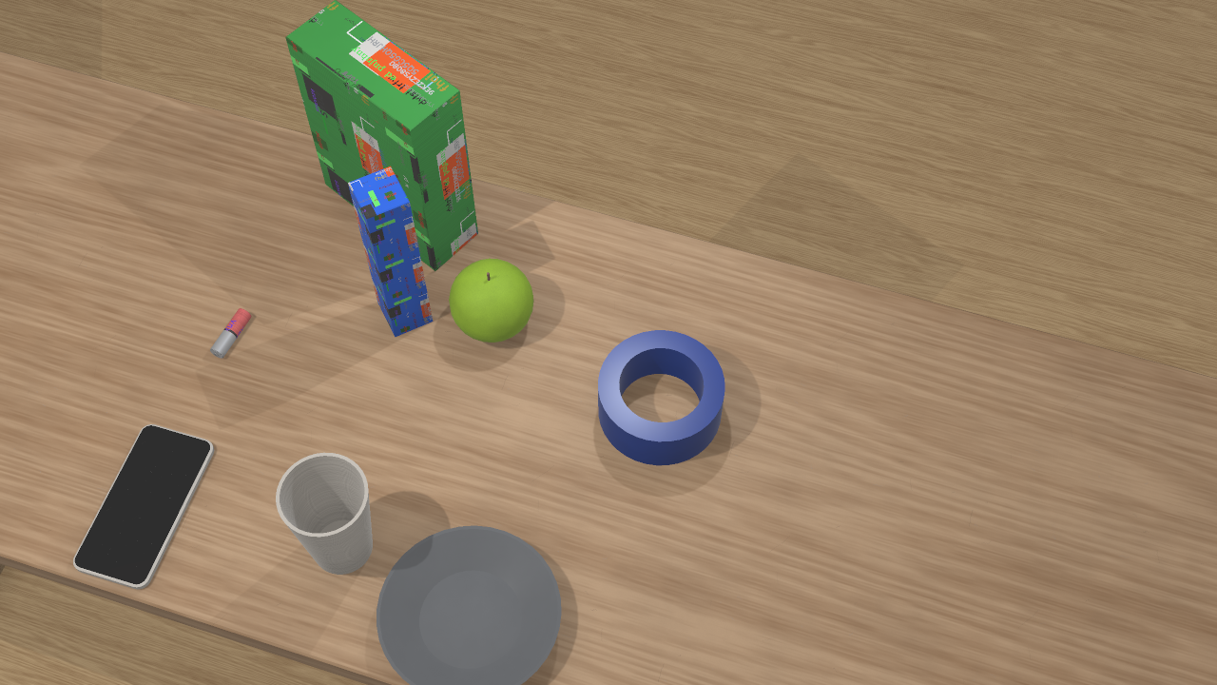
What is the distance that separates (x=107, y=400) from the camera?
54.05 inches

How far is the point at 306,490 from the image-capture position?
1249 millimetres

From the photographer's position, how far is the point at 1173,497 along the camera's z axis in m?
1.32

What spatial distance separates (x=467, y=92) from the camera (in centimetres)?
272.8

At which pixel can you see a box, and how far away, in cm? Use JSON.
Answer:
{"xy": [386, 124], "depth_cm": 128.2}

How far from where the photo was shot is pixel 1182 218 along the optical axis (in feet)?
8.49

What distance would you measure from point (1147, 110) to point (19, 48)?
82.50 inches

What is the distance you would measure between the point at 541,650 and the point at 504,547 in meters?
0.10

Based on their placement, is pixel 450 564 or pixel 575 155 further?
pixel 575 155

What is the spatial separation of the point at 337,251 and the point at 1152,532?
80.4 cm

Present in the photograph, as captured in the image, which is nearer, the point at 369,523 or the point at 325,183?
the point at 369,523

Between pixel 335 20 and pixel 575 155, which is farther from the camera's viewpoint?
pixel 575 155

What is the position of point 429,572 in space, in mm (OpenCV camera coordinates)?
(-154, 198, 1277)

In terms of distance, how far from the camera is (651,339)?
1.35 meters

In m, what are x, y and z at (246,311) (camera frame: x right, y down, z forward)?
(-0.343, -0.029, 1.406)

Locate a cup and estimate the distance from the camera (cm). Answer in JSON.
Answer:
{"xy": [327, 507], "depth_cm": 128.6}

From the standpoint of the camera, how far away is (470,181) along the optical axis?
4.560 feet

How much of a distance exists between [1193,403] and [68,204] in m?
1.11

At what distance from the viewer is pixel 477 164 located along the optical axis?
264.5 centimetres
